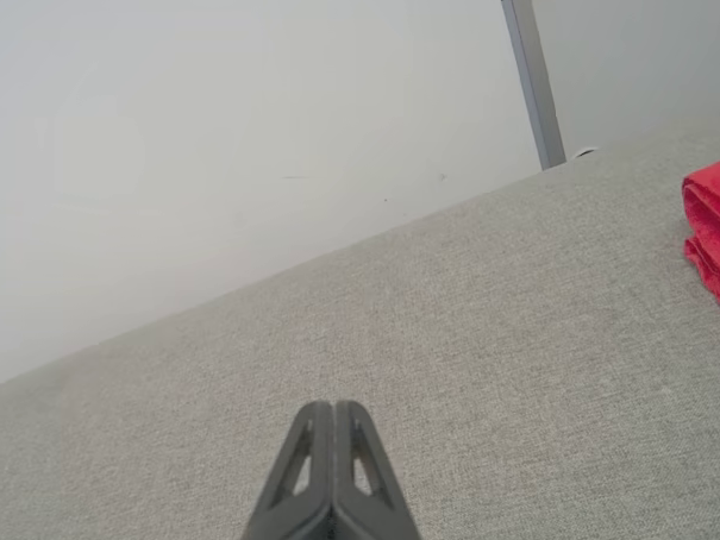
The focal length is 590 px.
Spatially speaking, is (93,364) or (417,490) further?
(93,364)

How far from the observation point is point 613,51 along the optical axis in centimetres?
67.6

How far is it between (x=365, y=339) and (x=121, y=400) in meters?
0.18

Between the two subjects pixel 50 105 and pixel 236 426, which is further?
pixel 50 105

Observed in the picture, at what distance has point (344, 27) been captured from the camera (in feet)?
1.91

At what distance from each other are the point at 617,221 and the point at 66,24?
0.52 meters

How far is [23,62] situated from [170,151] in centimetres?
16.1

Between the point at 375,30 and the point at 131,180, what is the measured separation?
0.29 m

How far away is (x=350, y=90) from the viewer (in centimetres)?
60.8

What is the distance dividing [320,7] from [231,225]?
0.24 meters

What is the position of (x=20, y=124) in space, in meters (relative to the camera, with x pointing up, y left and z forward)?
(0.149, 0.344, 0.585)

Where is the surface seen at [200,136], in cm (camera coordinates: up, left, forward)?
(14.0, 16.7, 61.8)

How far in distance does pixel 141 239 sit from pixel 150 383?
1.001ft

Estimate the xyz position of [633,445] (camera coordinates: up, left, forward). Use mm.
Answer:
(-65, -100, 216)

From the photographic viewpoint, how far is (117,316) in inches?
26.00

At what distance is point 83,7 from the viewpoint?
55.6 cm

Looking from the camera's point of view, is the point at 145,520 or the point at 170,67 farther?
the point at 170,67

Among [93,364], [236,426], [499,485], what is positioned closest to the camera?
[499,485]

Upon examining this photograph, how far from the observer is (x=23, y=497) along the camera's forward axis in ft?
1.09

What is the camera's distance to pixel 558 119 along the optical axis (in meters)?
0.70

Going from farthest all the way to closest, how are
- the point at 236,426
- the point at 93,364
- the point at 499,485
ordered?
the point at 93,364 → the point at 236,426 → the point at 499,485

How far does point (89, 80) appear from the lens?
0.58 meters

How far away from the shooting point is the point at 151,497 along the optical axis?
28.7 cm
